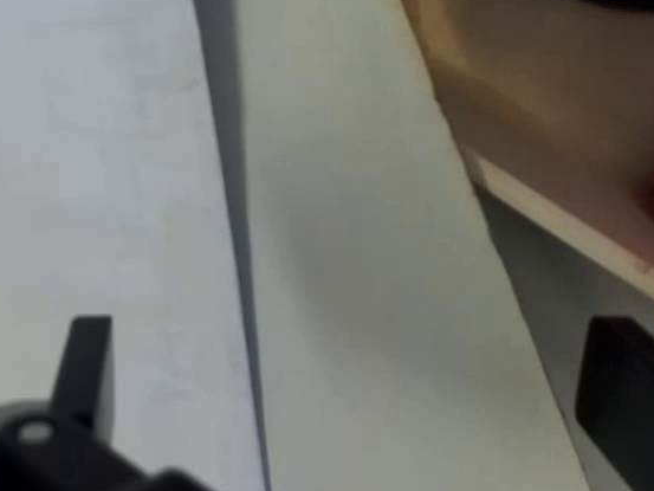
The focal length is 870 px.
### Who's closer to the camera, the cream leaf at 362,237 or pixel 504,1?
the cream leaf at 362,237

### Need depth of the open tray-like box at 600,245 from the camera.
6.2 in

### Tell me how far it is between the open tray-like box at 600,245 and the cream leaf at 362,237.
1.6 in

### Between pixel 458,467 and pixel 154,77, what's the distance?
3.8 in

